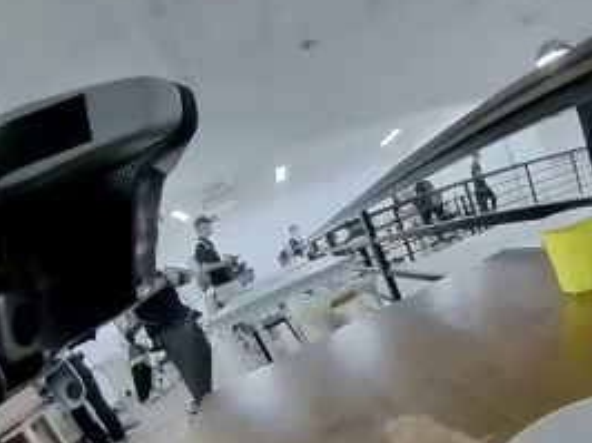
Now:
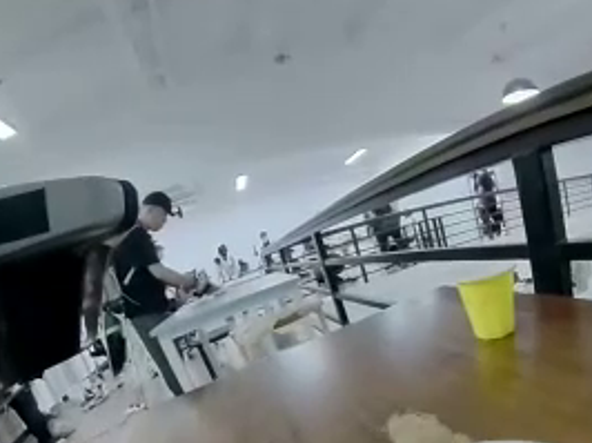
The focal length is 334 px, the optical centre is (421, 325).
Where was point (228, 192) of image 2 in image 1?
[268, 184]
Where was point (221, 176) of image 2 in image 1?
[260, 169]
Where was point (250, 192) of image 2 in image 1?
[289, 183]
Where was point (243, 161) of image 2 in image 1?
[280, 152]
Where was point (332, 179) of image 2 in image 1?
[369, 161]
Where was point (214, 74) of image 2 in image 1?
[241, 69]
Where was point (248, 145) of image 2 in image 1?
[283, 136]
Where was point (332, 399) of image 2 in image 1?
[412, 366]
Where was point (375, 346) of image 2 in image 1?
[446, 311]
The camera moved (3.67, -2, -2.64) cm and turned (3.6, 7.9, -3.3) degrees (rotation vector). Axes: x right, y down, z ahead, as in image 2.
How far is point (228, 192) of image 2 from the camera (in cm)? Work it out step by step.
Same point in image 1: (268, 184)
Lens distortion: too large to triangulate
Depth by eye ≈ 380.1 cm
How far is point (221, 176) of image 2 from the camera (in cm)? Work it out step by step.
Same point in image 1: (260, 169)
Lens distortion: too large to triangulate
Depth by eye ≈ 365.9 cm
